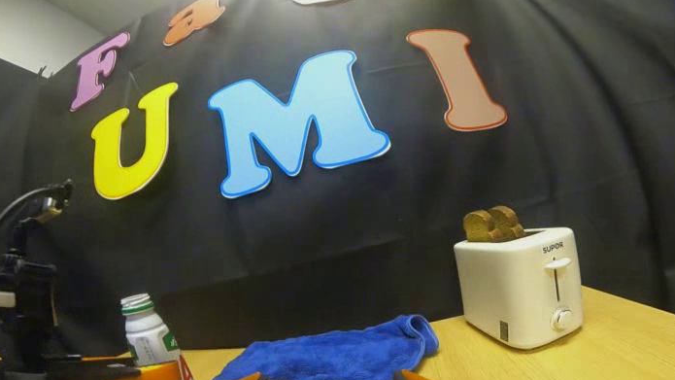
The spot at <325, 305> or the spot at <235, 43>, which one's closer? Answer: The spot at <325, 305> is closer.
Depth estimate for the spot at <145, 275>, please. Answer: That's 0.668 m.
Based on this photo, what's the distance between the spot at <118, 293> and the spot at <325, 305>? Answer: Roughly 0.594 m.
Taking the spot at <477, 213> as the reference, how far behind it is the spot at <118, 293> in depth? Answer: 0.193 m, approximately.
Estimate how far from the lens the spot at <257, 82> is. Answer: The camera is 0.715 m from the spot at <257, 82>.
